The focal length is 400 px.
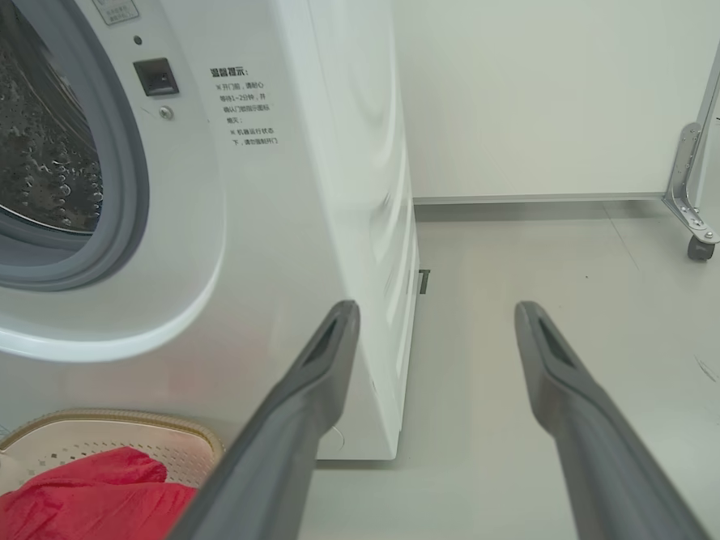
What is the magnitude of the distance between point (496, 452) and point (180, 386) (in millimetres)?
323

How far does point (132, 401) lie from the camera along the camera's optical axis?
38.9 cm

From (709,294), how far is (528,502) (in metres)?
0.464

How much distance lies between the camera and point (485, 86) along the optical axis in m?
0.680

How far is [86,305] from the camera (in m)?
0.343

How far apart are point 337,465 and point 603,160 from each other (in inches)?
27.17

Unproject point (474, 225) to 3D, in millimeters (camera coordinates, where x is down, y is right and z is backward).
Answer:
(-94, 237, -826)

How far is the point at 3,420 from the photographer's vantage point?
0.457 m

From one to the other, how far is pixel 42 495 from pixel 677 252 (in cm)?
87.9

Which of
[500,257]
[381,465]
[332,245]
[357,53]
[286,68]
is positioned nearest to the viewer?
[286,68]

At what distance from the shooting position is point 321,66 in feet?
0.785

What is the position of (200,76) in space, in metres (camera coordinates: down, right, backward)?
(-0.091, -0.075, -0.210)

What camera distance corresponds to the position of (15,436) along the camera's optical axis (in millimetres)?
394

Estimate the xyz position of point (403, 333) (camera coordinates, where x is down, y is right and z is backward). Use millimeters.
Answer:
(80, 53, -489)

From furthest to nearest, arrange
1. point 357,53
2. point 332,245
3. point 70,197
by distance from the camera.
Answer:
point 70,197 → point 357,53 → point 332,245

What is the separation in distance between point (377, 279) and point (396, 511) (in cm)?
23.6

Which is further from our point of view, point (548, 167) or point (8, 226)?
point (548, 167)

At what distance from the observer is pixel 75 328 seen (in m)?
0.359

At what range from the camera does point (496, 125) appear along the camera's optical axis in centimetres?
70.8

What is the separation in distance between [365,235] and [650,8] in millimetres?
620

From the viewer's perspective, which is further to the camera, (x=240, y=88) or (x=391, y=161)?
(x=391, y=161)

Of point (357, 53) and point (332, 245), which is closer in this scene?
point (332, 245)

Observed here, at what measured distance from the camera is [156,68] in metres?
0.227
